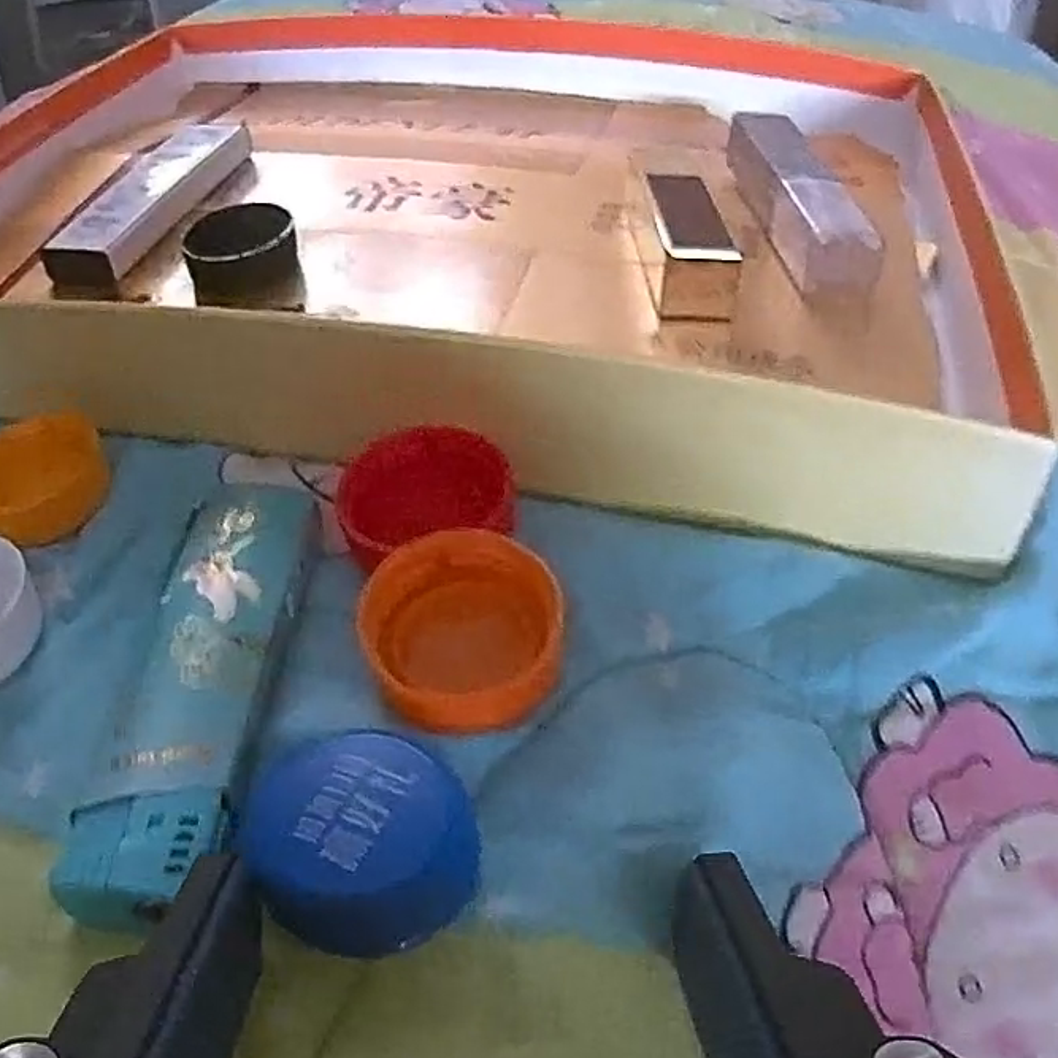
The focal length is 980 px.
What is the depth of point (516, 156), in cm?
28.1
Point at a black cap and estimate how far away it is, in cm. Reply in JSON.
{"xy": [243, 257], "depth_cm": 22.6}
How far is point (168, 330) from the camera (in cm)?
17.2
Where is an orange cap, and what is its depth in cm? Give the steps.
Location: (463, 627)
Endpoints: (357, 635), (563, 635)
Span in the image = 563 - 357 = 206 px
Real span ≈ 3.0 cm
Distance = focal length * real span / span in the image = 980 * 3.0 / 206 = 14.3 cm
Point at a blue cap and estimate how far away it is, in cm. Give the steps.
Location: (356, 841)
Endpoints: (313, 738), (412, 948)
Span in the image = sqrt((412 - 313)^2 + (948 - 738)^2) = 232 px
Real span ≈ 3.0 cm
Distance = focal length * real span / span in the image = 980 * 3.0 / 232 = 12.7 cm
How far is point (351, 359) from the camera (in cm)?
16.7
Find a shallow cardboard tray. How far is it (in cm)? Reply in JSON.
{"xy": [429, 391], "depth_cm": 16.8}
